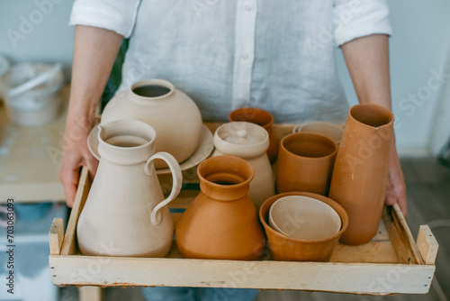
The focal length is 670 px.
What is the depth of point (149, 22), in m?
1.272
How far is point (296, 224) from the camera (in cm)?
97.5
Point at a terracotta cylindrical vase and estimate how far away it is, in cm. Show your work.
Location: (364, 170)
Edges: (355, 244), (369, 105)
Size in the image = sqrt((369 - 355)^2 + (244 - 105)^2) = 140 px
Actual size ≈ 20.2 cm
Distance from the camera = focal length * actual size / size in the image = 670 * 20.2 / 140 = 96.7 cm
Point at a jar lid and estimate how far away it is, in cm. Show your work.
Location: (241, 139)
Edges: (214, 137), (268, 141)
Size in the image = sqrt((268 - 214)^2 + (141 - 137)^2) = 54 px
Actual size ≈ 8.2 cm
Distance from the camera = focal length * actual size / size in the image = 670 * 8.2 / 54 = 101.7 cm
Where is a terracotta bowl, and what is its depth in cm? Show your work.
Location: (301, 245)
Edges: (265, 232), (339, 236)
Size in the image = sqrt((339 - 265)^2 + (236 - 232)^2) = 74 px
Actual size ≈ 10.0 cm
Distance from the camera = focal length * actual size / size in the image = 670 * 10.0 / 74 = 90.5 cm
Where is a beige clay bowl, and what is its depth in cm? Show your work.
Location: (304, 218)
Edges: (269, 212), (340, 224)
Size in the image = sqrt((340 - 269)^2 + (224 - 212)^2) = 72 px
Actual size ≈ 10.5 cm
Distance from the camera = focal length * actual size / size in the image = 670 * 10.5 / 72 = 97.7 cm
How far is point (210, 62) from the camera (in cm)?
130.5
